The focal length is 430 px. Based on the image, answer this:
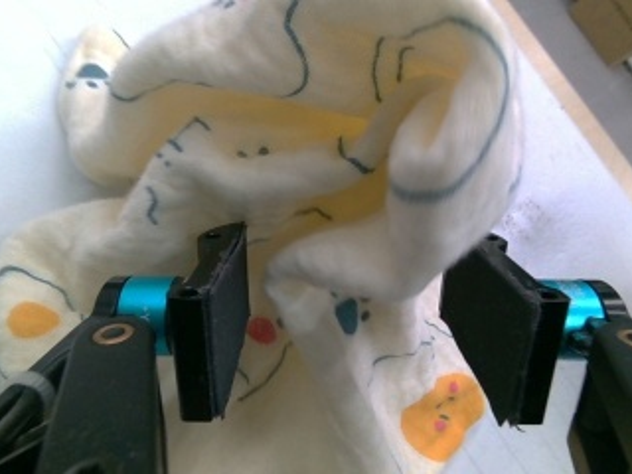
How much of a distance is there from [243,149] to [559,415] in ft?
0.656

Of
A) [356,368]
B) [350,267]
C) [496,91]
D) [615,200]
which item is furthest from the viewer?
[615,200]

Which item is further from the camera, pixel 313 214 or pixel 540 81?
pixel 540 81

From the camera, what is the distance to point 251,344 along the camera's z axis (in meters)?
0.120

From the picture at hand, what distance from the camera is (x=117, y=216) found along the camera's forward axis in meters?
0.099

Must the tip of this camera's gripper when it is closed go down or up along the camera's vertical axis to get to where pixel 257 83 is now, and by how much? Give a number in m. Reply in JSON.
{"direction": "up", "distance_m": 0.036}

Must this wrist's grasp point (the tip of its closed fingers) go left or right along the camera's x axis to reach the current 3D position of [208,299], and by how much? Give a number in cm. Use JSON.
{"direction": "left", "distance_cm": 2.4}

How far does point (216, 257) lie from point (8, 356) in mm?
56

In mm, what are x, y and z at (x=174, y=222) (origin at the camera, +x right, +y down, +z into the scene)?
(-31, -3, 95)

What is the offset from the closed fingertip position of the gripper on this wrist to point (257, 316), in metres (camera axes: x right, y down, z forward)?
(-0.022, 0.014, 0.004)

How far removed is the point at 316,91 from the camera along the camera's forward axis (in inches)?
3.11

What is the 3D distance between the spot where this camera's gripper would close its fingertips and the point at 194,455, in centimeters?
6.7

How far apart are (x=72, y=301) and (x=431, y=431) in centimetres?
12.2

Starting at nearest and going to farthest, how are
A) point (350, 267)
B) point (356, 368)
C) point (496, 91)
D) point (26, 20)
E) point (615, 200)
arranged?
point (496, 91)
point (350, 267)
point (356, 368)
point (26, 20)
point (615, 200)

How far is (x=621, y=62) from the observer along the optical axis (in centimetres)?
269.7

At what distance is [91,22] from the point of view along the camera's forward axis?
6.13 inches

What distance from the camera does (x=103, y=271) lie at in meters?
0.096

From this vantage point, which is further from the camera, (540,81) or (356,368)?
(540,81)

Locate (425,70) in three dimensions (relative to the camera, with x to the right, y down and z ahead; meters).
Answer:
(0.018, -0.028, 0.072)

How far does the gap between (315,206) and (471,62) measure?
0.043m

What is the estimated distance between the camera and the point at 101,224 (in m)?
0.099

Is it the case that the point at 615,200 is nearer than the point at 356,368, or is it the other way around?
the point at 356,368

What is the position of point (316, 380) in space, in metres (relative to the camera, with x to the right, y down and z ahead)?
(0.000, 0.038, 0.113)

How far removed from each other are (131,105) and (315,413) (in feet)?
0.304

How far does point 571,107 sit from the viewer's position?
1.213 ft

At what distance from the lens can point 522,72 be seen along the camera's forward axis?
329mm

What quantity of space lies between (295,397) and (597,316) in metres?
0.079
